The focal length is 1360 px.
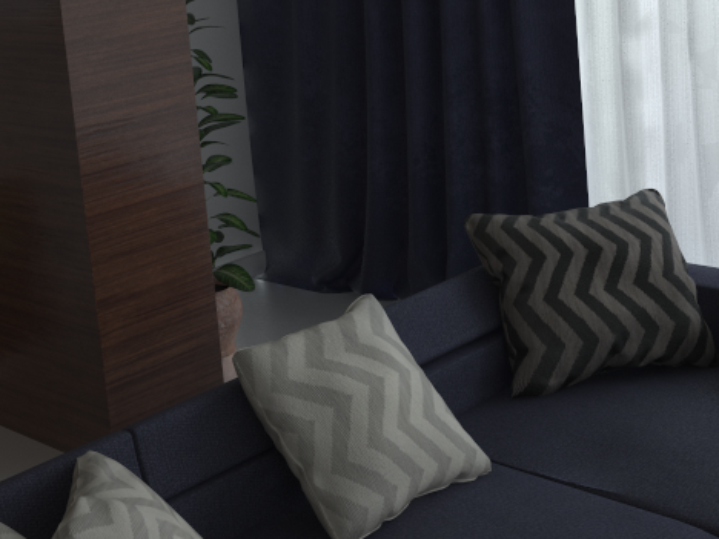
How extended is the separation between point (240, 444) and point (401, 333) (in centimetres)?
62

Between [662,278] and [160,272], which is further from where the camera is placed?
[160,272]

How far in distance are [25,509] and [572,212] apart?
5.77ft

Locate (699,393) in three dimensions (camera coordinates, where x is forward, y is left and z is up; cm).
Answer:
(354, -84, -30)

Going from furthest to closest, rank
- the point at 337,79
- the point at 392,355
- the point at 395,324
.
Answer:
1. the point at 337,79
2. the point at 395,324
3. the point at 392,355

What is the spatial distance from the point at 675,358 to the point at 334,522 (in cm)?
123

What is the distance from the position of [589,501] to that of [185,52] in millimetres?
1783

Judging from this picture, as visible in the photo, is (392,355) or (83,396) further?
(83,396)

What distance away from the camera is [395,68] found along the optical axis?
5090mm

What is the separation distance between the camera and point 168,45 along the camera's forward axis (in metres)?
3.94

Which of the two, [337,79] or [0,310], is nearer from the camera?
[0,310]

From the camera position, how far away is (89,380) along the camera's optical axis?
401cm

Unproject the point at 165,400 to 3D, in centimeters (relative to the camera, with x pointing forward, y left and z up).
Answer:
(415, 59, -40)

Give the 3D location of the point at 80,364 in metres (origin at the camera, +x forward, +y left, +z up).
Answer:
(4.03, 0.83, -0.28)

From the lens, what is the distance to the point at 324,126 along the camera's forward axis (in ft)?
17.7

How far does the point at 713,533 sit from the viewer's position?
116 inches

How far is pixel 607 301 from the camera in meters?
3.61

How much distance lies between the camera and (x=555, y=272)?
3.62 meters

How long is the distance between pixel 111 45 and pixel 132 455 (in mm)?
1426

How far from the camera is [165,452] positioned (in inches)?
113

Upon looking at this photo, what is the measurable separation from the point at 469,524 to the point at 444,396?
1.92ft

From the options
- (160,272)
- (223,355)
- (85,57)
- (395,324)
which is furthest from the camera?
(223,355)

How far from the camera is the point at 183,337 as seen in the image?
4167 mm
